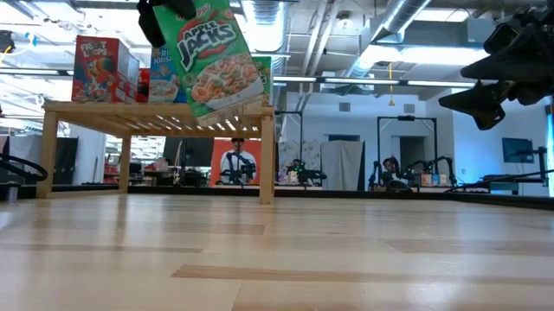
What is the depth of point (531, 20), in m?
0.34
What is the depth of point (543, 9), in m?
0.34
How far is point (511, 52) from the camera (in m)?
0.31
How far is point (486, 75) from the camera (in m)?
0.31
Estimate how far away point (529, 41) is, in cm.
30.6
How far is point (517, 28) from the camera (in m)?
0.35
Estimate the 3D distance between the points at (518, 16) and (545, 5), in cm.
2.5
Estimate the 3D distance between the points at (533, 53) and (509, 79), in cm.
3.3
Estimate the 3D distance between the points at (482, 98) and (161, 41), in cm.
44.4
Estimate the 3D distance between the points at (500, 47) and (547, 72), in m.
0.11
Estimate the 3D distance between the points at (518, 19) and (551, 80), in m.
0.09
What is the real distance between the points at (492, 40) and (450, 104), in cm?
10.8
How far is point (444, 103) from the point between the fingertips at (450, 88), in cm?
3.1
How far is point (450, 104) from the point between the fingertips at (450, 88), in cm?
3.4
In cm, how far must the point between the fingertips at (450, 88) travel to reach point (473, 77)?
3.4
